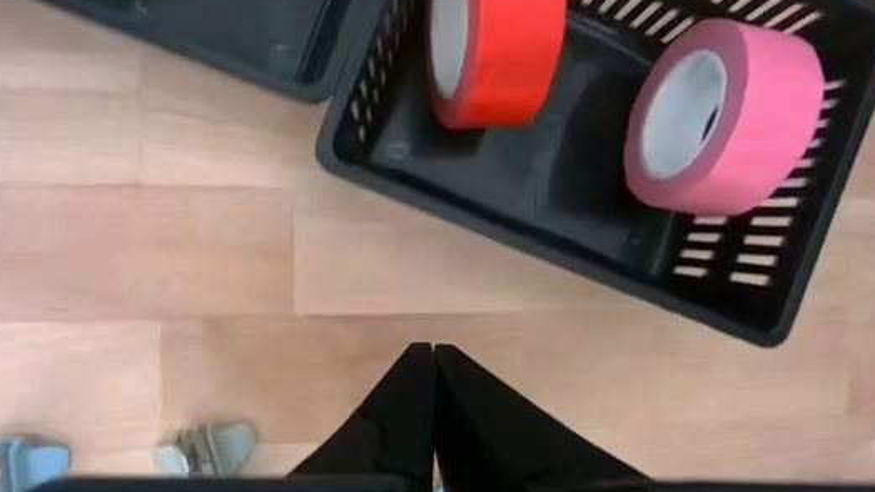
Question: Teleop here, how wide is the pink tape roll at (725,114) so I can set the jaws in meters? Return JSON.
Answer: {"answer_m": 0.060}

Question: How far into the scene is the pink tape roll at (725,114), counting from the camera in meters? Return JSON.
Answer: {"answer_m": 0.161}

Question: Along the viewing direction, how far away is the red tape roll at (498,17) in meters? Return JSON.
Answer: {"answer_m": 0.145}

